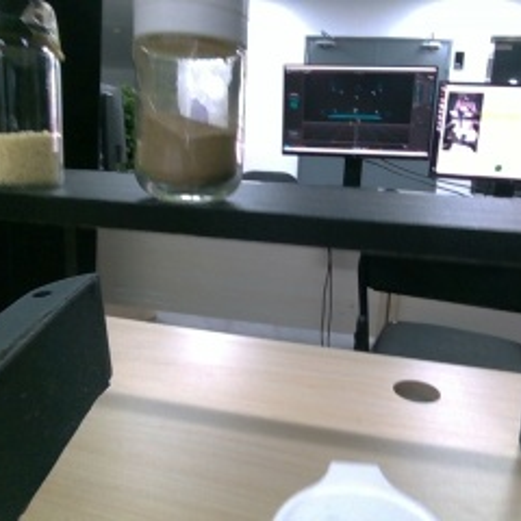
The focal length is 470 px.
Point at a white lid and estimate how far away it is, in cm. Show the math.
Location: (172, 20)
Endpoints: (135, 22), (246, 22)
Apparent size = 246 - 135 = 111 px
Physical size ~ 5.4 cm
Distance from the camera = focal length * physical size / apparent size = 470 * 5.4 / 111 = 22.9 cm
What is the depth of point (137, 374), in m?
0.514
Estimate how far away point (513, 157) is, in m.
1.711
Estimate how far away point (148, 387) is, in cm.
48.7
